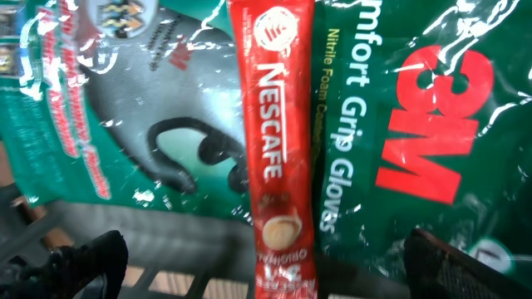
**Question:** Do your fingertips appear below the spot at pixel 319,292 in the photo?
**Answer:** no

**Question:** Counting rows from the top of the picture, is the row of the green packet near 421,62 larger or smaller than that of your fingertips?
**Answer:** smaller

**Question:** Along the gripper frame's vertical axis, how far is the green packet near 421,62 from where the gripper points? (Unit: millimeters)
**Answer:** up by 57 mm

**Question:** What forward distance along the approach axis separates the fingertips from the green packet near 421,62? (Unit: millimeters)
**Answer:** 35 mm

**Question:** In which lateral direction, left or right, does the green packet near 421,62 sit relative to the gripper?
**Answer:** right

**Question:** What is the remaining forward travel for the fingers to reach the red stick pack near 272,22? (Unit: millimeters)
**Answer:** 31 mm

